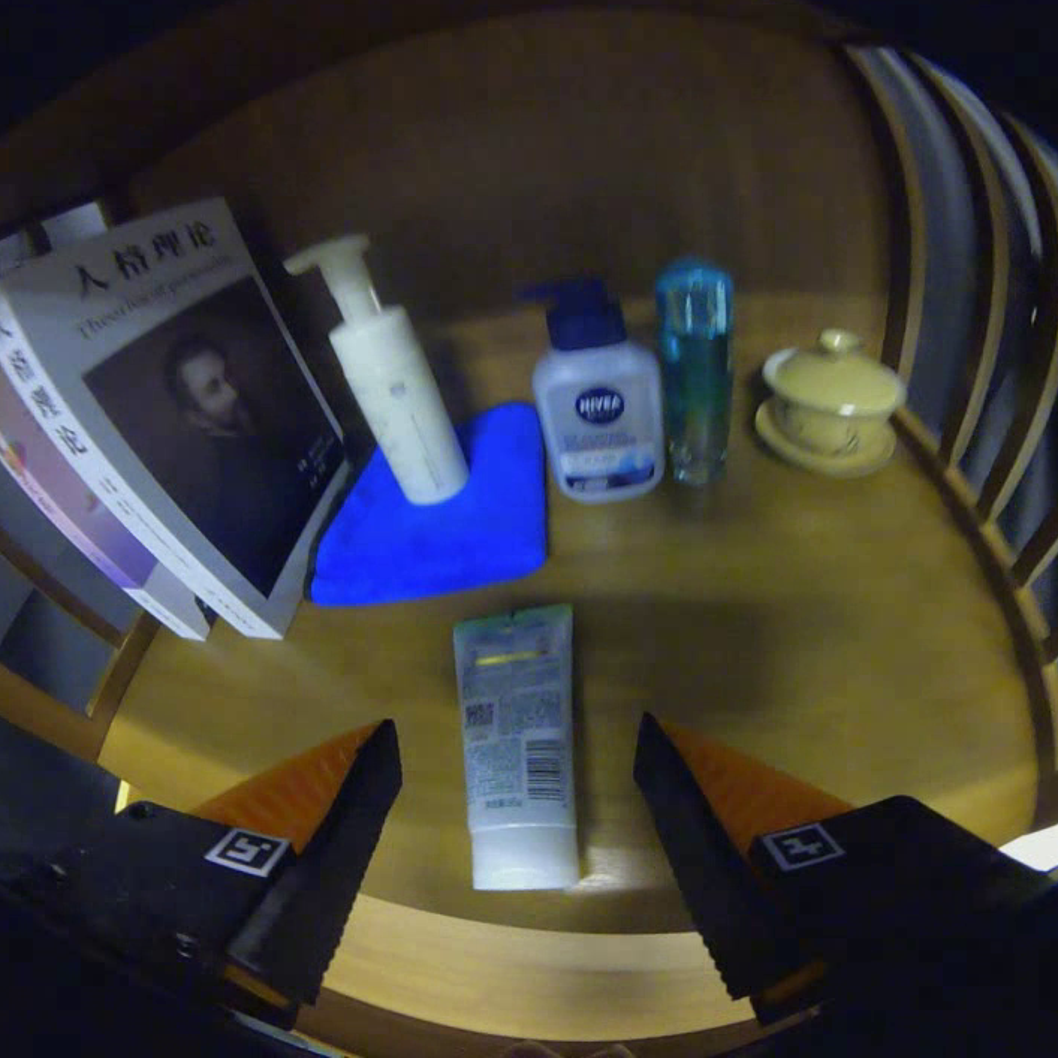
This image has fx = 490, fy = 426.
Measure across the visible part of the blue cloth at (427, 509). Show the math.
Actual span ≈ 12.9 cm
Opposite edges: (326, 531), (544, 484)
Span in pixels = √((544 − 326)² + (531 − 484)²) = 223 px
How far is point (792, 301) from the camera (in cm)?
24.3
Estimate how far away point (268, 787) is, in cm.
9.3
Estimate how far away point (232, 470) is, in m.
0.222
